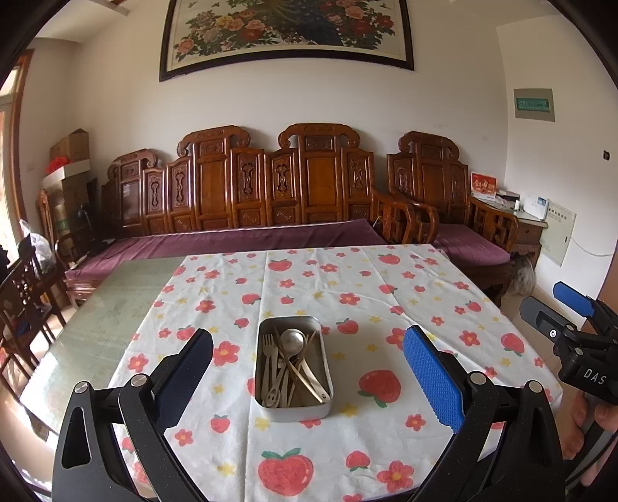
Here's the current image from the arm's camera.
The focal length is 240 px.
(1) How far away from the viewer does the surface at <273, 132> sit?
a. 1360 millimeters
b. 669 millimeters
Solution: a. 1360 millimeters
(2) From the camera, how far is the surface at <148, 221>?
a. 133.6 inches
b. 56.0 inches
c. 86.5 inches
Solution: b. 56.0 inches
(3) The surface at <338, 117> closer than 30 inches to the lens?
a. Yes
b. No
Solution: b. No
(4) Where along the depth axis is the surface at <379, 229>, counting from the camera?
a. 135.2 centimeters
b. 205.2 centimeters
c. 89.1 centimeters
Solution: a. 135.2 centimeters
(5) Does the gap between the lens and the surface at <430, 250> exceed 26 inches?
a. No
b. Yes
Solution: b. Yes
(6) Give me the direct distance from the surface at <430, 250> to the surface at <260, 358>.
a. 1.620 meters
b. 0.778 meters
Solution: b. 0.778 meters
